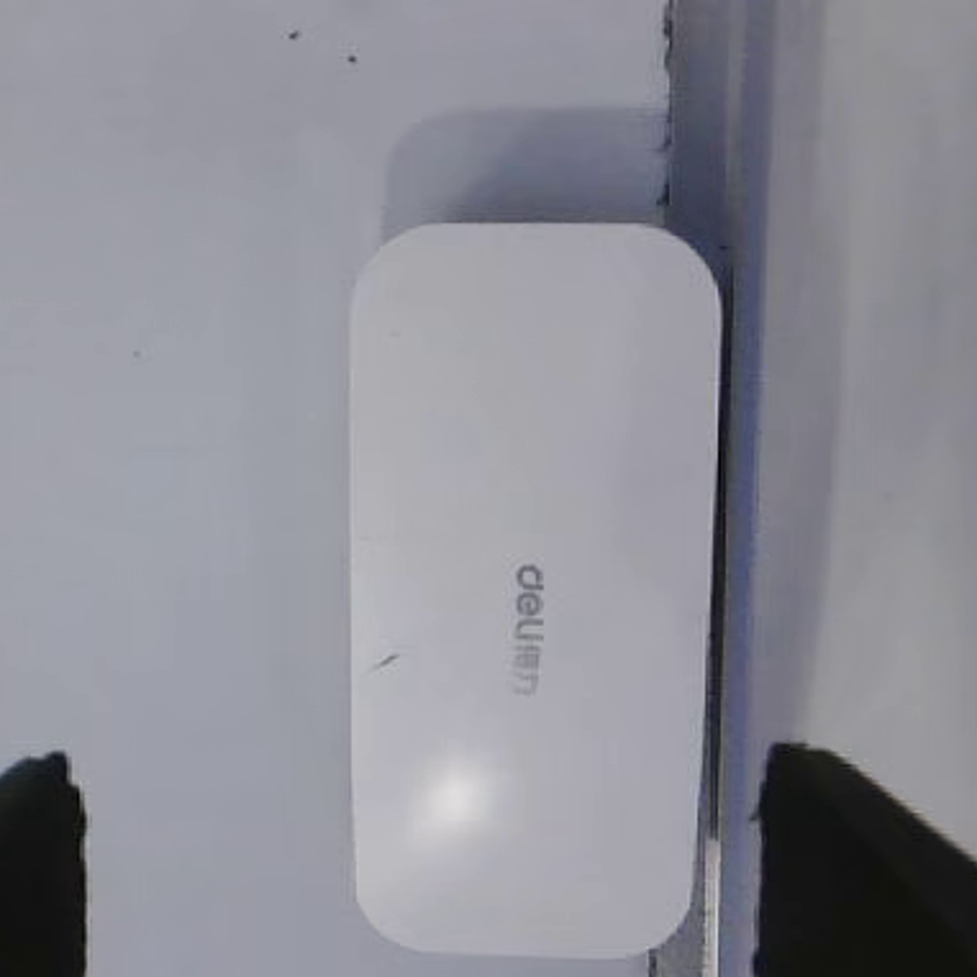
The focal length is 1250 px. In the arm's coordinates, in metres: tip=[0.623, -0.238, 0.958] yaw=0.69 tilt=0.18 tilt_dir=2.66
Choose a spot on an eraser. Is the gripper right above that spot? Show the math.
Eraser: at (537, 585)
Going straight down, the gripper lands at: (442, 579)
Error right in the image ≈ 0.016 m
Error up in the image ≈ -0.001 m
Image right, in the arm's axes = (cos(yaw), sin(yaw)) = (cos(0.69), sin(0.69)) = (0.771, 0.637)
Image up, in the arm's axes = (-sin(yaw), cos(yaw)) = (-0.637, 0.771)
Move = error right × image right + error up × image up = 0.016 × (0.771, 0.637) + (-0.001) × (-0.637, 0.771) = (0.013, 0.009) m
Goal = tip + move = (0.623, -0.238) + (0.013, 0.009) = (0.636, -0.229) m
Length of the move = √(0.013² + 0.009²) = 0.016 m
Lined up (within 0.02 m)? 0.016 < 0.02, so yes
